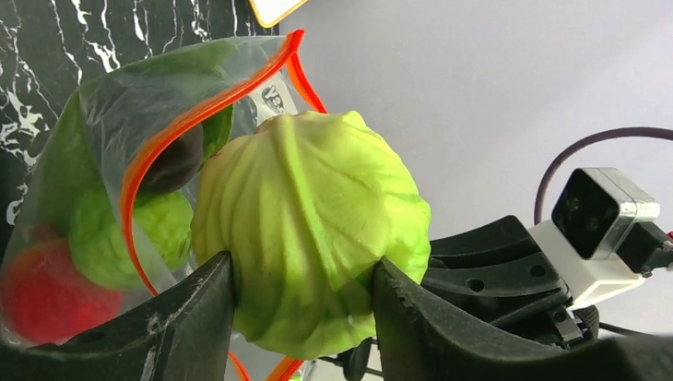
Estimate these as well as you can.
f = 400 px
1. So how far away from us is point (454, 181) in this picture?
77.7 centimeters.
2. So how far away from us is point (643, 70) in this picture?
62.7 centimeters.
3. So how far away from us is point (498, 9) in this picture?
65.4 centimeters.
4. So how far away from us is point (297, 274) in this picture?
12.5 centimeters.
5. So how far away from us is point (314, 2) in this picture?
73.1 centimeters.
